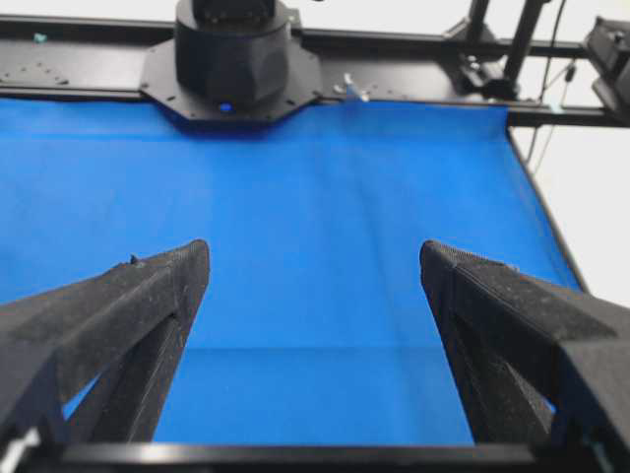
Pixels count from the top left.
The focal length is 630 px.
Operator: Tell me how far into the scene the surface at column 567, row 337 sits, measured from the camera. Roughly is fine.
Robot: Approx. 4 inches
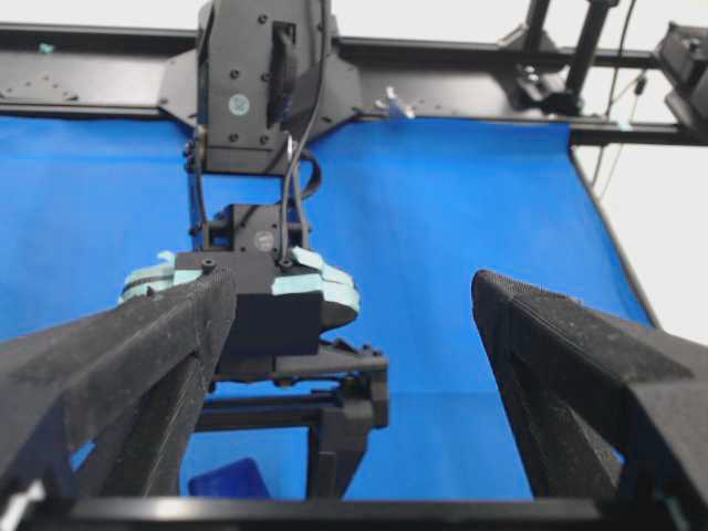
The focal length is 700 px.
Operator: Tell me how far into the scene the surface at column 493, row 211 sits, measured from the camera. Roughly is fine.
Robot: Approx. 25 inches
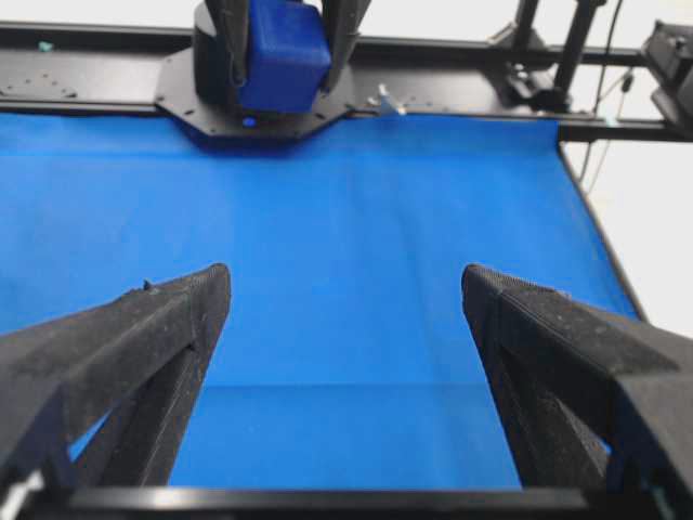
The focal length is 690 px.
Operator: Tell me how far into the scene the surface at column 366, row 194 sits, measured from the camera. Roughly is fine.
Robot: Approx. 25 inches
